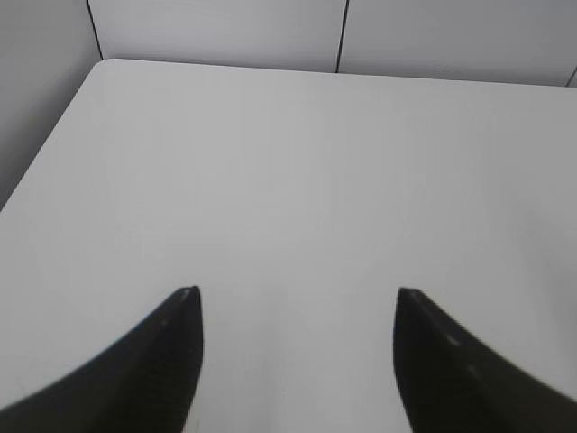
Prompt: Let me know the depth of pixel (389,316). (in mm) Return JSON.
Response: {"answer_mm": 389}

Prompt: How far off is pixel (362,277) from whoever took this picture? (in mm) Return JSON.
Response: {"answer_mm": 417}

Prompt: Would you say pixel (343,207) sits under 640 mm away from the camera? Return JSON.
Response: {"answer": true}

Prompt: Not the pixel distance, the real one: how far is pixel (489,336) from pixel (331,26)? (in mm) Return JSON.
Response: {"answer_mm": 488}

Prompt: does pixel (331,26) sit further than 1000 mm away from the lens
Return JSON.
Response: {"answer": false}

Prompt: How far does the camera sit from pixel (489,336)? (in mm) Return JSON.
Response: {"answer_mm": 380}

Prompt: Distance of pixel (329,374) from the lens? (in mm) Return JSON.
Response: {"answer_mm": 351}

